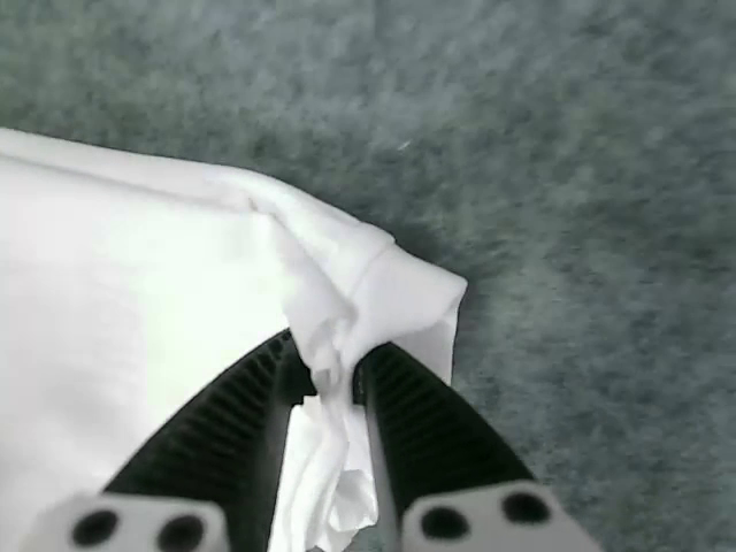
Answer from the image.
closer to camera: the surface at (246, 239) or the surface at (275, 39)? Going with the surface at (275, 39).
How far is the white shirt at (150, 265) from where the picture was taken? Looks like 14.3 centimeters.
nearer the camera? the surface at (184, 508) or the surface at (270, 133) The surface at (184, 508), by the look of it.
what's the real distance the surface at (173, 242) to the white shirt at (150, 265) Close to 1.0 centimeters.
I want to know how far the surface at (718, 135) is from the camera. About 12.0 centimeters from the camera.
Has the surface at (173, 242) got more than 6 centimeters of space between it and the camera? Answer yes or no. Yes.
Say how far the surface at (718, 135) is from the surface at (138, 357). Around 16.3 centimeters, point to point.
